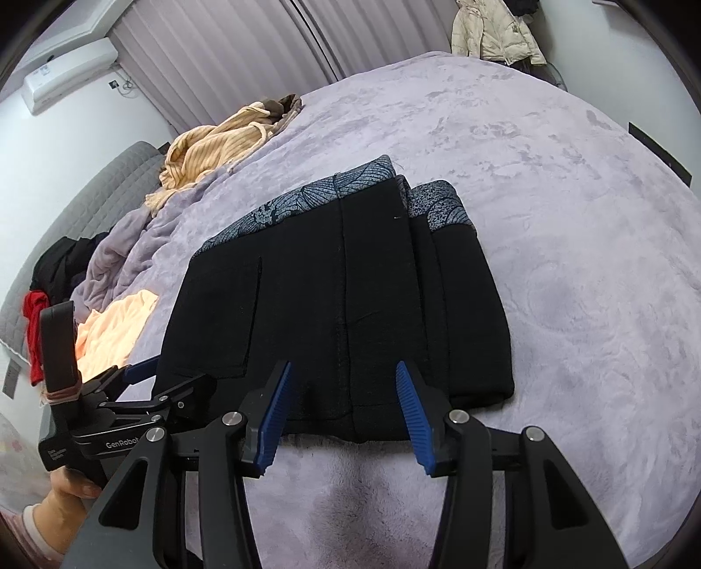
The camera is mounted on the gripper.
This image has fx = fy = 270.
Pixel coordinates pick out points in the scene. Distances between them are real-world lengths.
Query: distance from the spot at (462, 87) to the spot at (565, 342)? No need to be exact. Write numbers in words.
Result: Five hundred sixty-seven millimetres.
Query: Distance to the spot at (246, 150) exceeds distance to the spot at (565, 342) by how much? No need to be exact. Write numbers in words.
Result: Six hundred thirty-nine millimetres.
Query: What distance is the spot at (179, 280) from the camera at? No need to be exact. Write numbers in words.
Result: Four hundred seven millimetres.
